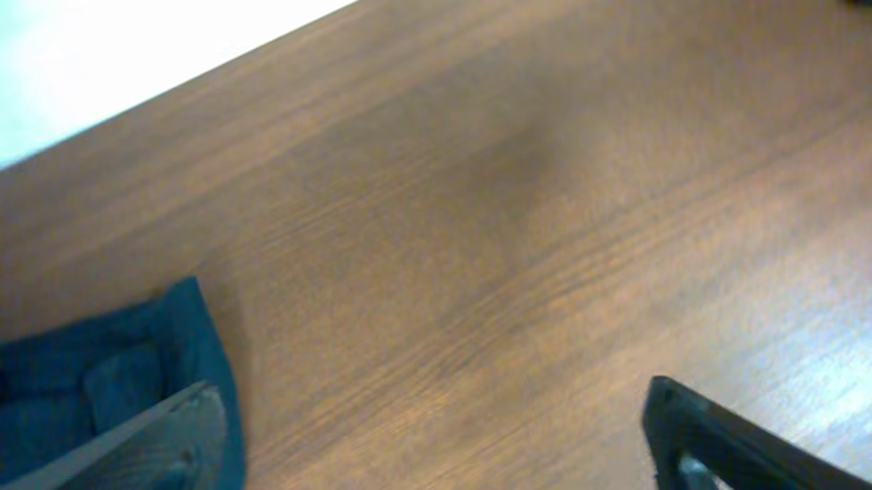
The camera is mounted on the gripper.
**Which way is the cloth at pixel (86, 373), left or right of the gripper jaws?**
left

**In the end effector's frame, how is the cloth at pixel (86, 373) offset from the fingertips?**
269 millimeters to the left, 163 millimeters down, 186 millimeters forward

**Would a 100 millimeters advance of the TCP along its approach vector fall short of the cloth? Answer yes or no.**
yes

